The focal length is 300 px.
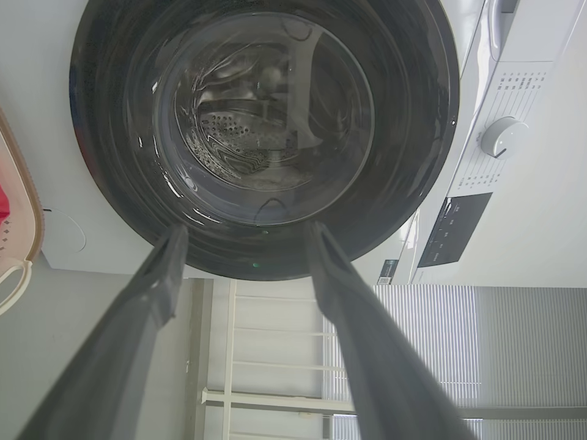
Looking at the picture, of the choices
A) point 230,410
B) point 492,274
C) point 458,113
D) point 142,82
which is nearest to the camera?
point 142,82

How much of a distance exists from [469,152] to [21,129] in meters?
0.669

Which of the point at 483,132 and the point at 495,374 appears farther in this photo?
the point at 495,374

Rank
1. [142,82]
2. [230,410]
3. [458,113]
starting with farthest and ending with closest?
[230,410], [458,113], [142,82]

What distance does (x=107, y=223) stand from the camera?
0.502m

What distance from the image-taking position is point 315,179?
489mm

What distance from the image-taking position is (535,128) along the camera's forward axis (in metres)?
0.462

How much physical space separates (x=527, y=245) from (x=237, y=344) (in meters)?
1.802

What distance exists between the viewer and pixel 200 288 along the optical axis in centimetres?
179.5

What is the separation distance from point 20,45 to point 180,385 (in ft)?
5.616

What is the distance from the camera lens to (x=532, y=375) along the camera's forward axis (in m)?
2.060

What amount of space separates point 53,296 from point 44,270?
0.072 metres

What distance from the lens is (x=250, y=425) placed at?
1.877 metres

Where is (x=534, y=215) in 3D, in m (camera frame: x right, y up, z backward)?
(0.429, 0.009, -0.573)

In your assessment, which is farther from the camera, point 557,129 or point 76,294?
point 76,294

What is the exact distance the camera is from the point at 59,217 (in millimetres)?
494

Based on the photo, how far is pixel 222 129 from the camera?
0.454 meters

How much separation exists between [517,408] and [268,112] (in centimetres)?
261.2

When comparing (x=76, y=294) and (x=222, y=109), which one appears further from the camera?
(x=76, y=294)

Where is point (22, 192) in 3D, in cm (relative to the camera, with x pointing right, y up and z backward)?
(-38.9, 3.8, -37.8)

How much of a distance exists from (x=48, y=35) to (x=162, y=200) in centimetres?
25.5

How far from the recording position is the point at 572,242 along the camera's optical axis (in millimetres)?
629

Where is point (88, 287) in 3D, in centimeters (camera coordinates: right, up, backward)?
(-55.8, -18.6, -75.4)
